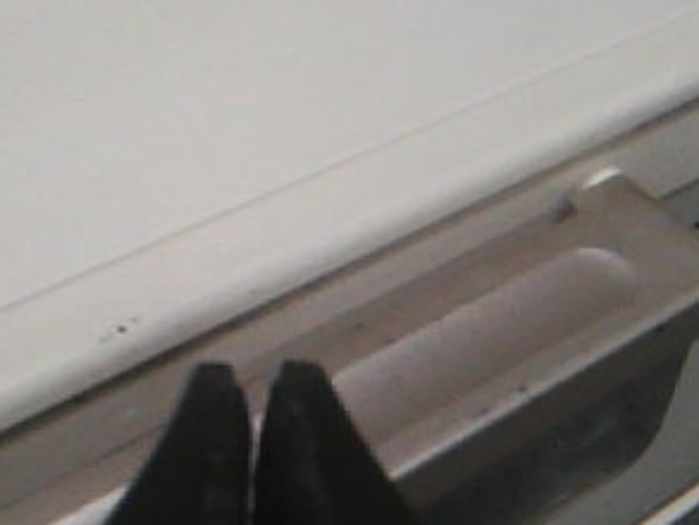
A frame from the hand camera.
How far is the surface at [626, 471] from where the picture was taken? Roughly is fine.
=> 30 centimeters
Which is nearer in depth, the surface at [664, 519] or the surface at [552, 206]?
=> the surface at [552, 206]
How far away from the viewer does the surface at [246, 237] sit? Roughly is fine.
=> 16 centimeters
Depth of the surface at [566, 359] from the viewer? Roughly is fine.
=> 17 centimeters
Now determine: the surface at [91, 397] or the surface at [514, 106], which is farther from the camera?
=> the surface at [514, 106]
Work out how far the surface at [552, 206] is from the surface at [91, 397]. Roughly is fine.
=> 8 centimeters
